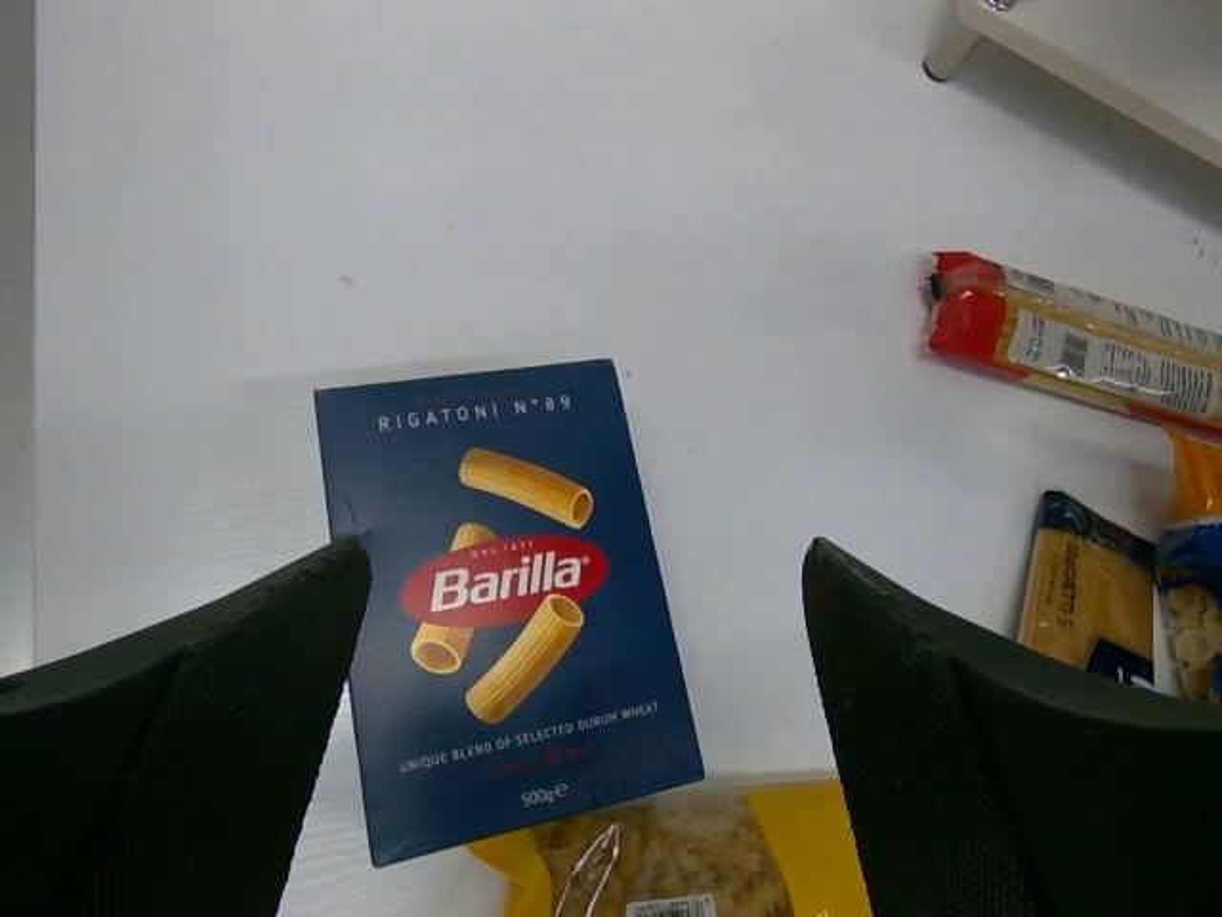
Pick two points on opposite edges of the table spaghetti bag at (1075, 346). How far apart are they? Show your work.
Physical span ≈ 7.6 cm
Opposite edges: (1060, 396), (1093, 292)
Span in the image = √((1093 − 1060)² + (396 − 292)²) = 109 px
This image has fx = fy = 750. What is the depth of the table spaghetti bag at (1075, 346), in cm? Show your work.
Depth = focal length × physical span ÷ span in the image = 750 × 7.6 ÷ 109 = 52.3 cm
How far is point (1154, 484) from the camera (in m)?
0.511
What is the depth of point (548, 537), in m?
0.324
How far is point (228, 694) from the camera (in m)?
0.095
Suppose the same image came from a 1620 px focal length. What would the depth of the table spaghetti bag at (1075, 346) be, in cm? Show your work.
Depth = focal length × physical span ÷ span in the image = 1620 × 7.6 ÷ 109 = 113.0 cm
